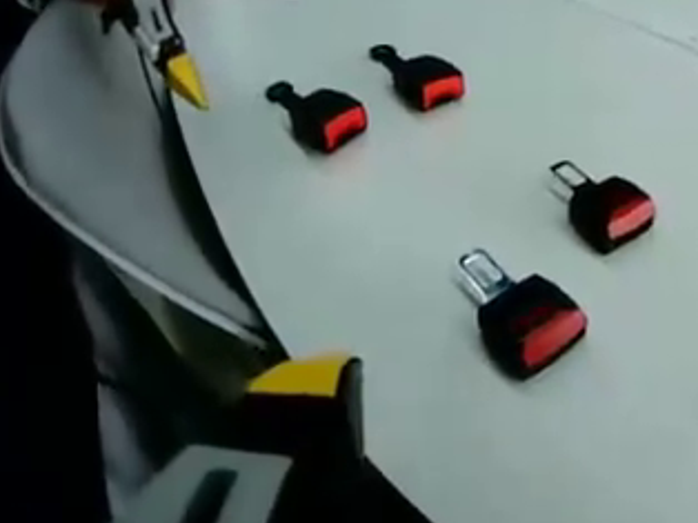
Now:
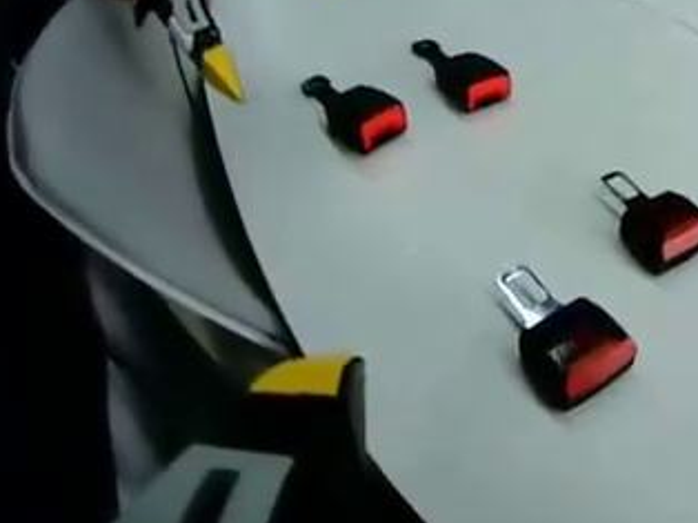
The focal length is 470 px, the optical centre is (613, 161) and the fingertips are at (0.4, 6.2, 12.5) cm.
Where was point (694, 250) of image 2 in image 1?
[639, 230]
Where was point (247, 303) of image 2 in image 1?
[225, 297]
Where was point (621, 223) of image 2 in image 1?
[569, 208]
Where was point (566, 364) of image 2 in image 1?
[522, 336]
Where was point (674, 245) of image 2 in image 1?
[619, 225]
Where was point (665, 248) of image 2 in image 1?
[611, 227]
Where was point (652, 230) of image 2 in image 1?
[598, 212]
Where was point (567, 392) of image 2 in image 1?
[525, 362]
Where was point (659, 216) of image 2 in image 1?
[604, 199]
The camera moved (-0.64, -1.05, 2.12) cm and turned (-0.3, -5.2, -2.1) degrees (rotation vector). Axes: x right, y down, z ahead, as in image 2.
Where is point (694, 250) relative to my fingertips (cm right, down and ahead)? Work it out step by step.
In image 1: (639, 230)
Lens distortion: too large to triangulate
Depth ≈ 31.1 cm
Right of the camera ≈ 5.5 cm
Down from the camera ≈ 6.0 cm
From the fingertips = (right, down, depth) − fingertips = (5.5, 6.0, 31.1) − (0.4, 6.2, 12.5) = (5.1, -0.2, 18.6) cm
Between the fingers? no
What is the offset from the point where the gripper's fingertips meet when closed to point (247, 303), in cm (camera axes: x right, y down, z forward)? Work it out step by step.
In image 1: (225, 297)
Lens distortion: too large to triangulate
Depth ≈ 21.5 cm
Right of the camera ≈ -22.6 cm
Down from the camera ≈ 8.8 cm
From the fingertips = (right, down, depth) − fingertips = (-22.6, 8.8, 21.5) − (0.4, 6.2, 12.5) = (-23.0, 2.6, 9.0) cm
Between the fingers? no
